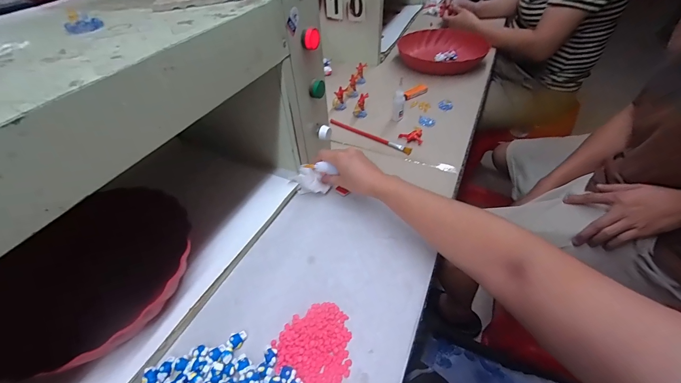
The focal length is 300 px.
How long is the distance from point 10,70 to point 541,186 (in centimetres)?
92.4

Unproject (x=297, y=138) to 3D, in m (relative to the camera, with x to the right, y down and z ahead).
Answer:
(-0.067, -0.084, 0.482)

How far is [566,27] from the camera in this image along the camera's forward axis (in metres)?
0.79

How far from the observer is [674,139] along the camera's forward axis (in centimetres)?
46.6

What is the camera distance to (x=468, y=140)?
0.60 meters

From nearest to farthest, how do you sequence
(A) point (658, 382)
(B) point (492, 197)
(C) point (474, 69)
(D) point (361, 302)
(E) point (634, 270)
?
1. (A) point (658, 382)
2. (D) point (361, 302)
3. (E) point (634, 270)
4. (C) point (474, 69)
5. (B) point (492, 197)

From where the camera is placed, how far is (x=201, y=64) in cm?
28.0

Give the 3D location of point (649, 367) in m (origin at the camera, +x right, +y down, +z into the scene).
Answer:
(0.182, 0.104, 0.179)

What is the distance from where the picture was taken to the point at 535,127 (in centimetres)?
103.3

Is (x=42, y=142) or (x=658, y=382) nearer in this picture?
(x=658, y=382)

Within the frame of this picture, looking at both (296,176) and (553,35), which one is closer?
(296,176)

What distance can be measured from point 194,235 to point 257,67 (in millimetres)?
256

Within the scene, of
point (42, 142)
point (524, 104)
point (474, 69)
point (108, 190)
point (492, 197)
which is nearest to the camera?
point (42, 142)

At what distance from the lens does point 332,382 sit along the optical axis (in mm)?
320

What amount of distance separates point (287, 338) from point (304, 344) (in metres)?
0.02

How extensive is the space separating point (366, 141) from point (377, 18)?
0.39 m

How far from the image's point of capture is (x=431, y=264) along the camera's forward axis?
40.7cm

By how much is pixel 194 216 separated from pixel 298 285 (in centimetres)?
19.9

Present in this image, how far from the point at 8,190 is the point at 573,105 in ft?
4.27

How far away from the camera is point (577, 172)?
692 millimetres

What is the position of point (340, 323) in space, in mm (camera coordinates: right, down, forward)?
(0, 156, 359)

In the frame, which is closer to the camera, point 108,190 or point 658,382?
point 658,382

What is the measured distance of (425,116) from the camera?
668 mm
